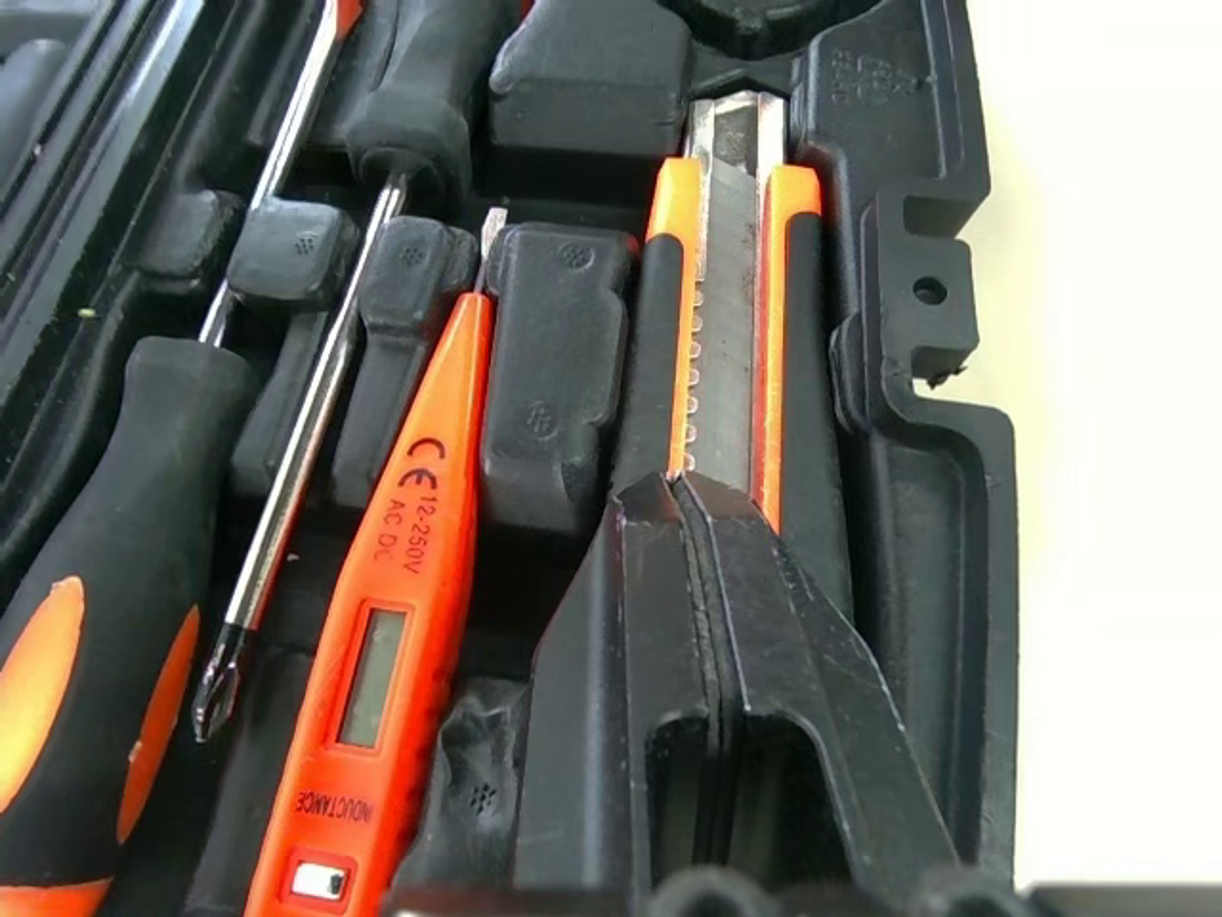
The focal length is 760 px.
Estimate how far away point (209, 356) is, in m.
0.112
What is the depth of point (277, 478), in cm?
10.8
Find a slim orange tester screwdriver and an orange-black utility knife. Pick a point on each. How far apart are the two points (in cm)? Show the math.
Slim orange tester screwdriver: at (392, 629), depth ≈ 9.5 cm
Orange-black utility knife: at (736, 325), depth ≈ 11.3 cm
Gap in the image plane ≈ 6.2 cm
Depth gap = 11.3 - 9.5 = 1.8 cm
Straight-line distance = sqrt(gap in the image plane^2 + depth gap^2) = sqrt(6.2^2 + 1.8^2) = 6.5 cm
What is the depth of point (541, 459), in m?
0.102
